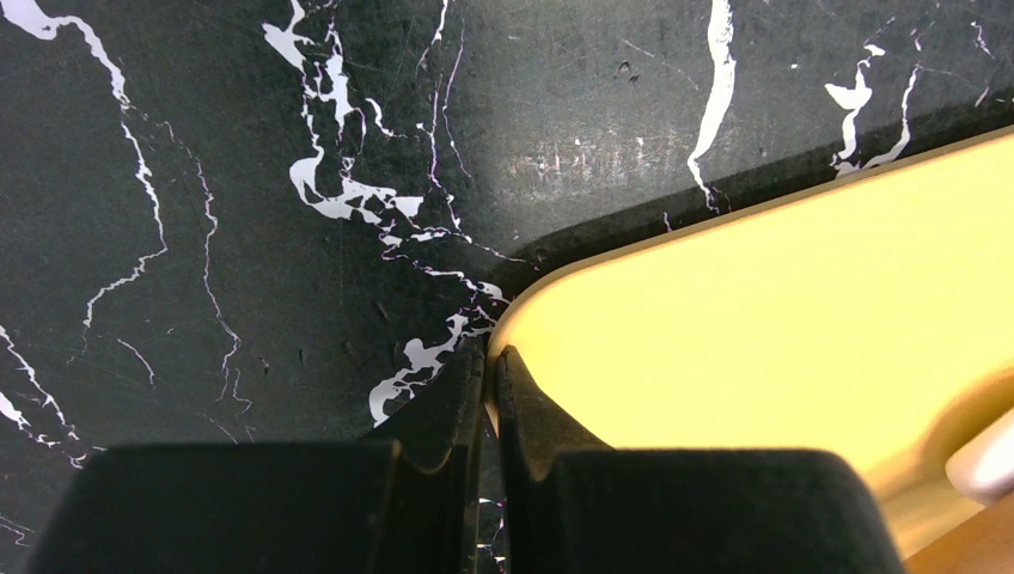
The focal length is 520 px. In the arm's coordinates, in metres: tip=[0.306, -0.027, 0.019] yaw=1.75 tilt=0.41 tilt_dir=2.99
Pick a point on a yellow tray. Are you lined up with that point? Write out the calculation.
Yellow tray: pixel (796, 325)
Where the gripper would land: (488, 349)
Gap right in the picture ≈ 0.097 m
Gap up in the picture ≈ 0.002 m
Picture right, in the arm's axes = (cos(yaw), sin(yaw)) = (cos(1.75), sin(1.75)) = (-0.178, 0.984)
Picture up, in the arm's axes = (-sin(yaw), cos(yaw)) = (-0.984, -0.178)
Move = gap right × picture right + gap up × picture up = 0.097 × (-0.178, 0.984) + 0.002 × (-0.984, -0.178) = (-0.019, 0.095) m
New position = tip + move = (0.306, -0.027) + (-0.019, 0.095) = (0.287, 0.068) m
Length of the move = √((-0.019)² + 0.095²) = 0.097 m
Lined up (within 0.02 m)? 0.097 ≥ 0.02, so no
